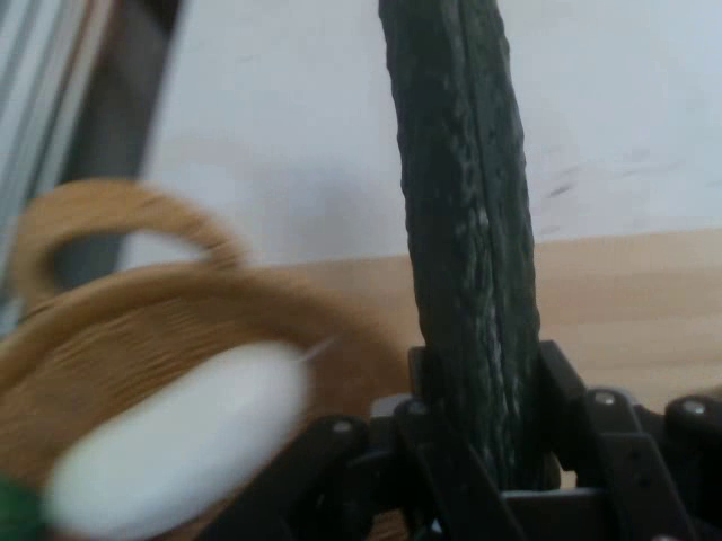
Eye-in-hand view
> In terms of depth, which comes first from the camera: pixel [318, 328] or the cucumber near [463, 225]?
The cucumber near [463, 225].
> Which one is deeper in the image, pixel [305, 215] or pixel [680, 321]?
Pixel [305, 215].
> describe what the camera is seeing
A black gripper holds a long dark green cucumber upright, with a woven basket holding a white oblong item to the left and a white and light wood surface behind.
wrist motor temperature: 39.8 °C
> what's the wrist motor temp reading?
39.8 °C
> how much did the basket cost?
Can't tell from a photo.
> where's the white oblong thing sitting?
It's in the round woven basket on the left.
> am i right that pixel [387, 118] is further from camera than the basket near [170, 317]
Yes.
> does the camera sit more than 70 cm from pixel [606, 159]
No.
